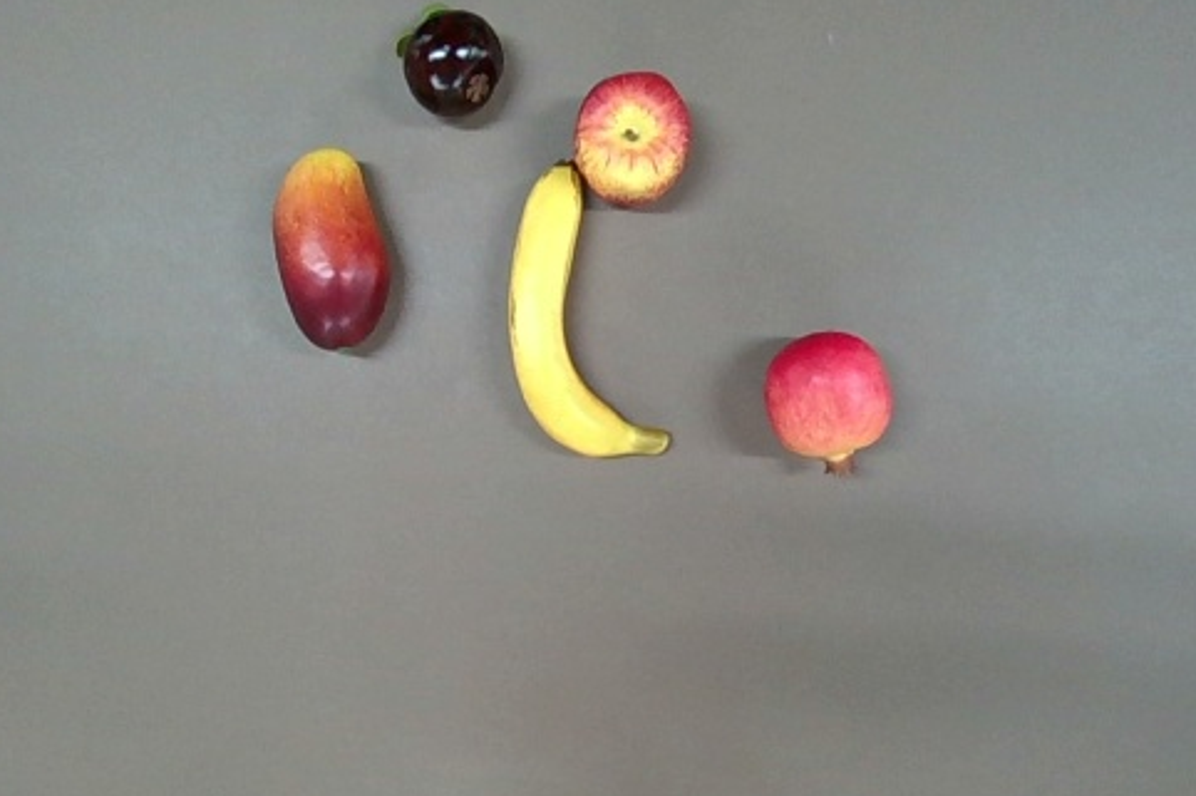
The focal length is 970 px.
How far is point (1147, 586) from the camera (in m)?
0.642
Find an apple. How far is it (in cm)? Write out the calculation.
Pixel: (631, 125)
Opposite edges: (631, 73), (631, 204)
Span in the image = 204 − 73 = 131 px
Physical span ≈ 7.3 cm
Depth = focal length × physical span / span in the image = 970 × 7.3 / 131 = 54.1 cm
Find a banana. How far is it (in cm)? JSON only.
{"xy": [576, 417], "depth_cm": 60.6}
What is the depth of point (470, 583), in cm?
66.0
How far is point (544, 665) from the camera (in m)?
0.666
